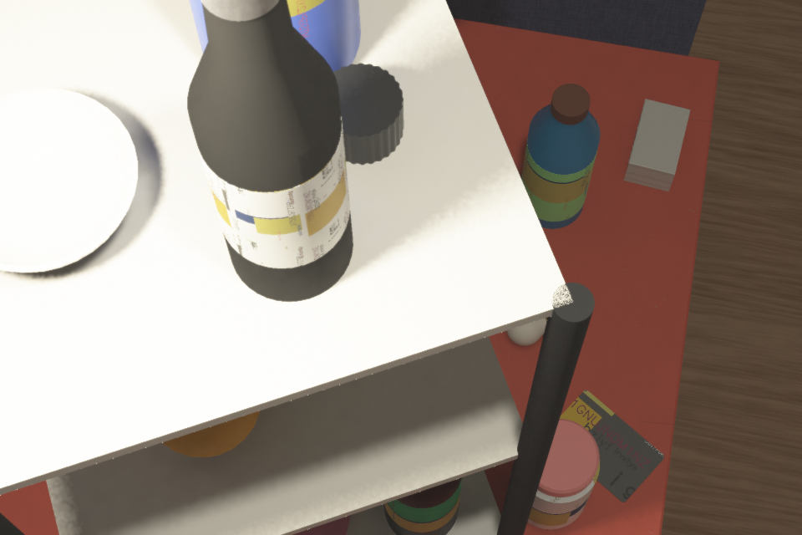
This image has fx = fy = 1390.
Q1. Depth of the card located at (615, 446) from the viewer?
A1. 1.151 m

Q2. Checking: how far is the cap located at (369, 112) from my camera right now?
A2. 0.672 m

Q3. What's the as-the-crow-flies distance from the jar located at (565, 477) to the spot at pixel (703, 274)?
A3. 1.149 m

Q4. Next, the distance between the bottle located at (560, 156) and the cap located at (369, 112).
A4. 0.468 m

Q5. I want to know how far the jar located at (565, 477) is from the camera.
A5. 1.028 m

Q6. Give me the direct distance from the spot at pixel (337, 306) to the card located at (615, 446).
A6. 0.546 m

